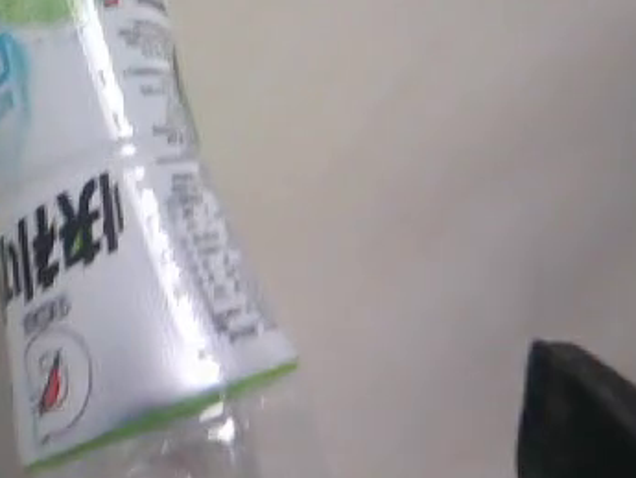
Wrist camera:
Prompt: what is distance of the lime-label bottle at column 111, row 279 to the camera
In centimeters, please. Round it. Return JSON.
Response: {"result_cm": 20}

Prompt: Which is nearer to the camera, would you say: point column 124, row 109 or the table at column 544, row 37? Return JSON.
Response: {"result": "point column 124, row 109"}

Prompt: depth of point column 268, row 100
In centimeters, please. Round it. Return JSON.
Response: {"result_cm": 27}

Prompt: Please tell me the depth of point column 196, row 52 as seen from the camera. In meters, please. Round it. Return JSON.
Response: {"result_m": 0.28}

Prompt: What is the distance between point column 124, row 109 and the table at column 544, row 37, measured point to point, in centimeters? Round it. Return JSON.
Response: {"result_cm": 13}

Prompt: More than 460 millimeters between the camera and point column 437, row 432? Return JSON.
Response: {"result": false}

